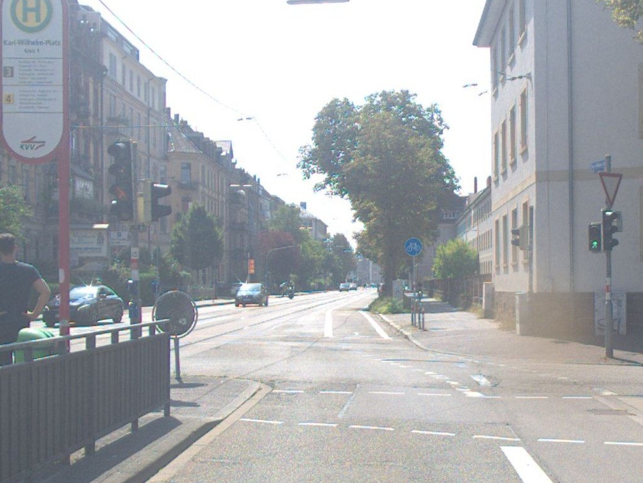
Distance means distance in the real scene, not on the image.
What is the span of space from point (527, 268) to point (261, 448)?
20.2 metres

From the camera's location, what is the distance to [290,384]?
15.3 meters

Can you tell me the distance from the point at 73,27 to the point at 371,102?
195ft

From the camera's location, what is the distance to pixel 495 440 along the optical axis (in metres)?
10.3

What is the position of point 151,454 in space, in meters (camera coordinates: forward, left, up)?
(8.69, 1.41, -1.69)

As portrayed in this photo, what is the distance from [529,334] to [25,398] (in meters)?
20.8

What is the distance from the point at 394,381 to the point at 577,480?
798cm

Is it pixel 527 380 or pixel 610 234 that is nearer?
pixel 527 380

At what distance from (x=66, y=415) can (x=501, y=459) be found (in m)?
3.89

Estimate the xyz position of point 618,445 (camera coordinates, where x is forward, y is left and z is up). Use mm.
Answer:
(9946, -2960, -1940)

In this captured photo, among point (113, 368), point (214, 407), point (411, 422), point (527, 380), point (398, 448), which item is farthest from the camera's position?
point (527, 380)

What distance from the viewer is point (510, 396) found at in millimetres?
14160

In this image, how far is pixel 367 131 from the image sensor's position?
55854mm

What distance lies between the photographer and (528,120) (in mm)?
27945

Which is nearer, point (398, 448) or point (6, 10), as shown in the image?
point (6, 10)

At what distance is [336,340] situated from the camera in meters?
27.4

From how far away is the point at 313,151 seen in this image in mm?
65205

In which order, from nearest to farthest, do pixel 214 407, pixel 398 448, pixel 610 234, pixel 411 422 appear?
pixel 398 448 < pixel 411 422 < pixel 214 407 < pixel 610 234

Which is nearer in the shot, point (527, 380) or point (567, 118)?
point (527, 380)

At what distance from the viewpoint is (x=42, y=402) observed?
7.33 meters

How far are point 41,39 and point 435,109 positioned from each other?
196 feet

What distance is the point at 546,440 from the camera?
10340 millimetres

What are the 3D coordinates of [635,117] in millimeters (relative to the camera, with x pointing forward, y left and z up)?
(25666, -7998, 3037)
